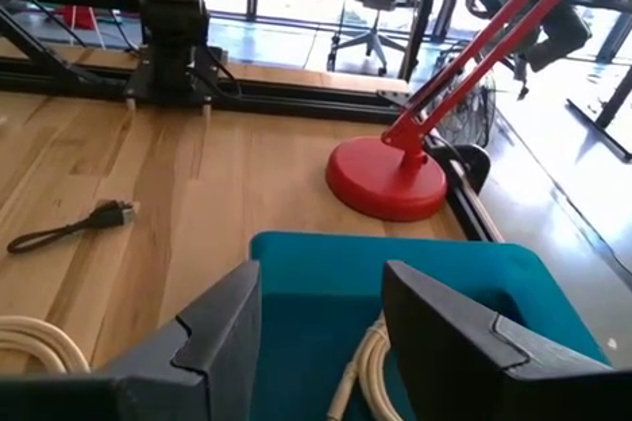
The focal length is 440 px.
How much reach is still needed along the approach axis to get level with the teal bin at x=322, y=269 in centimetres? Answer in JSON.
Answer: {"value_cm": 25}
